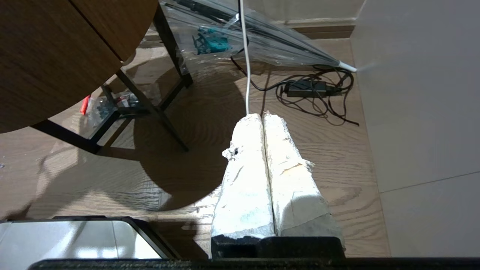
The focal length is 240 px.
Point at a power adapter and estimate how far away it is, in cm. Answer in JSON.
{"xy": [299, 89], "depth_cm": 71.7}
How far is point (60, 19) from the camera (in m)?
0.208
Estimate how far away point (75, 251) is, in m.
0.395
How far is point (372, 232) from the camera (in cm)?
59.3
